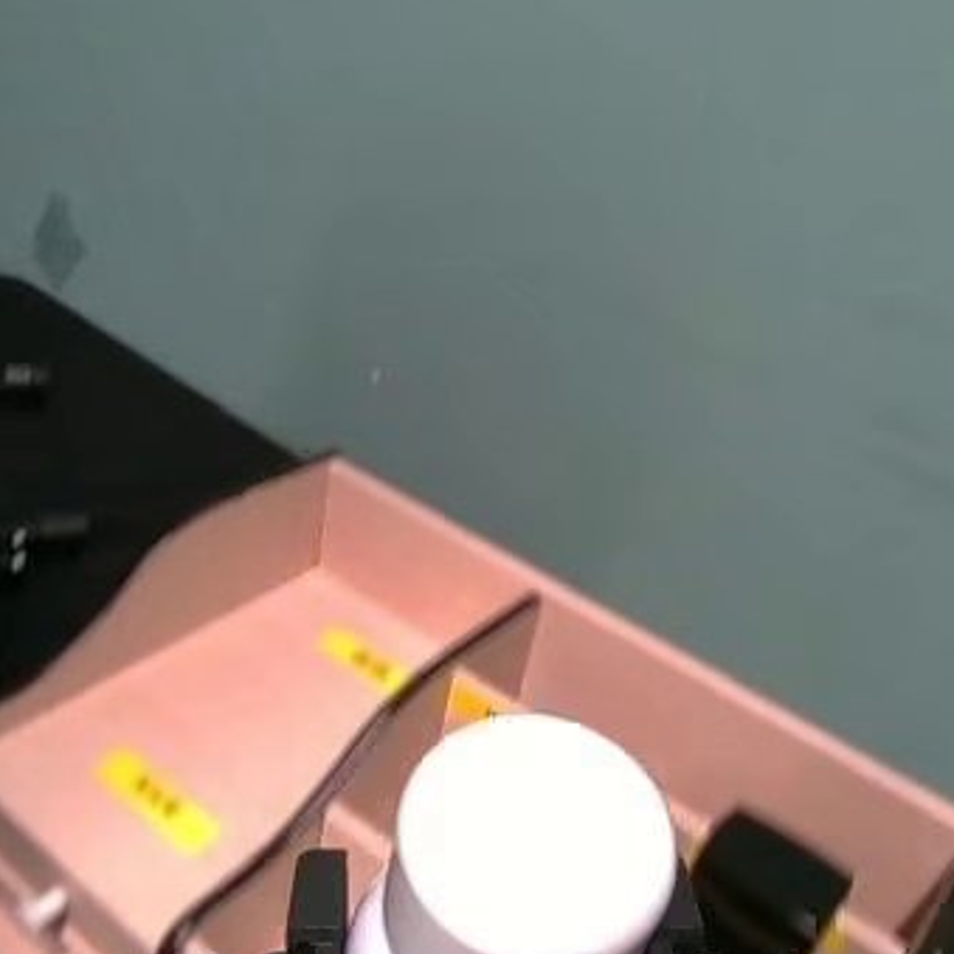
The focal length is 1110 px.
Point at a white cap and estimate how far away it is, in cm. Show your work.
Location: (491, 907)
Edges: (399, 813), (648, 938)
Size in pixels = √((648 − 399)² + (938 − 813)²) = 279 px
Real size ≈ 3.2 cm
Distance from the camera = focal length × real size ÷ size in pixels = 1110 × 3.2 ÷ 279 = 12.7 cm
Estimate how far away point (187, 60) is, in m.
0.680
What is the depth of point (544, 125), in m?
0.527
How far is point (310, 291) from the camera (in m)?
0.675
